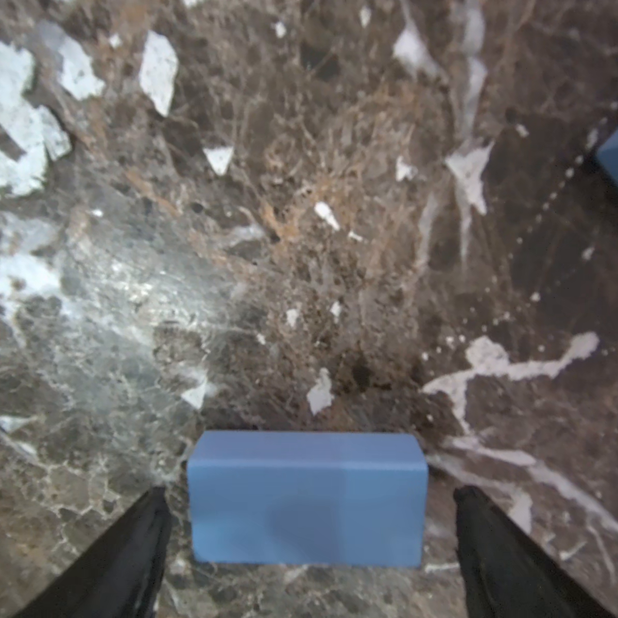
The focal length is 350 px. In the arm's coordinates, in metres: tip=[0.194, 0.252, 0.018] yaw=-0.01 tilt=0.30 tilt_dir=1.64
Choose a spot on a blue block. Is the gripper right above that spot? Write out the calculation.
Blue block: at (295, 496)
Where the gripper would land: (312, 507)
Error right in the picture: about -0.004 m
Error up in the picture: about 0.008 m
Picture right, in the arm's axes = (cos(yaw), sin(yaw)) = (cos(-0.01), sin(-0.01)) = (1.000, -0.010)
Picture up, in the arm's axes = (-sin(yaw), cos(yaw)) = (0.010, 1.000)
Move = error right * picture right + error up * picture up = -0.004 * (1.000, -0.010) + 0.008 * (0.010, 1.000) = (-0.004, 0.008) m
New position = tip + move = (0.194, 0.252) + (-0.004, 0.008) = (0.190, 0.260) m
Distance to move = sqrt((-0.004)^2 + 0.008^2) = 0.009 m
Lined up (within 0.02 m)? 0.009 < 0.02, so yes
